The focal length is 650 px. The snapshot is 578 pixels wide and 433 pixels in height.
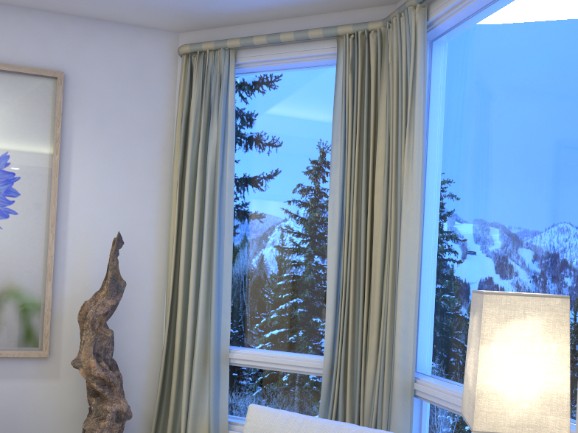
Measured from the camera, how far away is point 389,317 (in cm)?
279

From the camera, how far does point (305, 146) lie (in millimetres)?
3330

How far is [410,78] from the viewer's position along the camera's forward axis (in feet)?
9.05

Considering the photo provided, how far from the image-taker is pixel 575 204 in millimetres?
1956

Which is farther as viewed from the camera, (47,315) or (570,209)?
(47,315)

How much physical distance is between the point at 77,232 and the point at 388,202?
5.35 ft

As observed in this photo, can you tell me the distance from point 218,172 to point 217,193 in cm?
11

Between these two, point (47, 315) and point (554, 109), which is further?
point (47, 315)

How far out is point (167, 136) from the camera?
3.59 metres

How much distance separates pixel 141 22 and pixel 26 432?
2202 mm

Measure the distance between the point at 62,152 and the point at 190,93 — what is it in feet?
2.40

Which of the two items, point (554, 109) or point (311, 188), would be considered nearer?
point (554, 109)

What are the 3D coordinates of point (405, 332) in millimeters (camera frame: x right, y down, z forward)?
(482, 478, 2655)

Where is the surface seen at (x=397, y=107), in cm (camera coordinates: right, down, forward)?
(47, -47, 288)

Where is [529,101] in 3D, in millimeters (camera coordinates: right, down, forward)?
(809, -383, 2215)

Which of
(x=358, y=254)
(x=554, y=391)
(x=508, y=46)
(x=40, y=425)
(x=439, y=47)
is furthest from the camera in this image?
(x=40, y=425)

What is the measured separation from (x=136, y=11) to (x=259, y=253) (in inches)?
53.8

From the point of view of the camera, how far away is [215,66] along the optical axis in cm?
345

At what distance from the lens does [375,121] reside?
10.1 feet

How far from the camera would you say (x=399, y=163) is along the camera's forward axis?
9.27 ft

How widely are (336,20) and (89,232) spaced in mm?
1649

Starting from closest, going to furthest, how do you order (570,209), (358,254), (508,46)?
(570,209), (508,46), (358,254)

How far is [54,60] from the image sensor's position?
345cm
